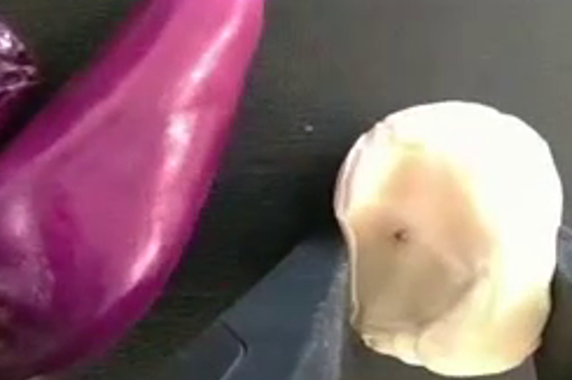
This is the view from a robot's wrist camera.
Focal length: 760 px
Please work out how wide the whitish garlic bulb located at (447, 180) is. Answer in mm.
26mm
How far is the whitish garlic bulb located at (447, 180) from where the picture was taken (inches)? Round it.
4in
